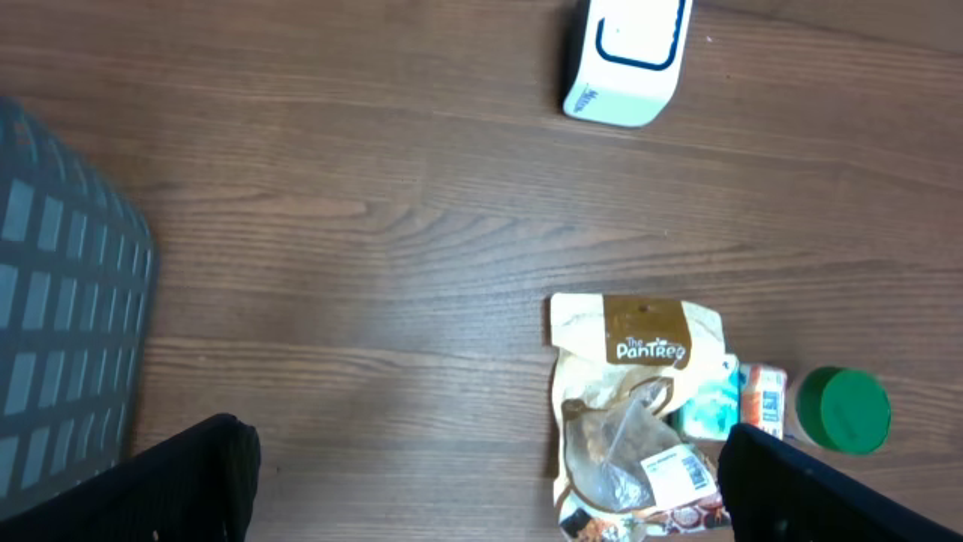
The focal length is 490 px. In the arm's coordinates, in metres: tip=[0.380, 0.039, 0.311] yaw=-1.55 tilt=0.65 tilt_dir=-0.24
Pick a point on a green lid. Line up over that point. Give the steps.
Green lid: pixel (844, 399)
Going straight down, the gripper lands at: (405, 376)
Error right in the image ≈ 0.337 m
Error up in the image ≈ -0.013 m
Image right, in the arm's axes = (cos(yaw), sin(yaw)) = (cos(-1.55), sin(-1.55)) = (0.021, -1.000)
Image up, in the arm's axes = (-sin(yaw), cos(yaw)) = (1.000, 0.021)
Move = error right × image right + error up × image up = 0.337 × (0.021, -1.000) + (-0.013) × (1.000, 0.021) = (-0.006, -0.337) m
New position = tip + move = (0.380, 0.039) + (-0.006, -0.337) = (0.374, -0.298) m
Distance to move = √((-0.006)² + (-0.337)²) = 0.337 m
Already lined up (within 0.02 m)? 0.337 ≥ 0.02, so no
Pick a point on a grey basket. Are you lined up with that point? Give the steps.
Grey basket: pixel (78, 249)
Going straight down, the gripper lands at: (405, 376)
Error right in the image ≈ -0.179 m
Error up in the image ≈ 0.070 m
Image right, in the arm's axes = (cos(yaw), sin(yaw)) = (cos(-1.55), sin(-1.55)) = (0.021, -1.000)
Image up, in the arm's axes = (-sin(yaw), cos(yaw)) = (1.000, 0.021)
Move = error right × image right + error up × image up = -0.179 × (0.021, -1.000) + 0.070 × (1.000, 0.021) = (0.066, 0.180) m
New position = tip + move = (0.380, 0.039) + (0.066, 0.180) = (0.446, 0.219) m
Distance to move = √(0.066² + 0.180²) = 0.192 m
Lined up (within 0.02 m)? 0.192 ≥ 0.02, so no
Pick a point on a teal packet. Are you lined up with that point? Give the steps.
Teal packet: pixel (707, 416)
Going straight down, the gripper lands at: (405, 376)
Error right in the image ≈ 0.256 m
Error up in the image ≈ -0.030 m
Image right, in the arm's axes = (cos(yaw), sin(yaw)) = (cos(-1.55), sin(-1.55)) = (0.021, -1.000)
Image up, in the arm's axes = (-sin(yaw), cos(yaw)) = (1.000, 0.021)
Move = error right × image right + error up × image up = 0.256 × (0.021, -1.000) + (-0.030) × (1.000, 0.021) = (-0.025, -0.257) m
New position = tip + move = (0.380, 0.039) + (-0.025, -0.257) = (0.355, -0.218) m
Distance to move = √((-0.025)² + (-0.257)²) = 0.258 m
Lined up (within 0.02 m)? 0.258 ≥ 0.02, so no
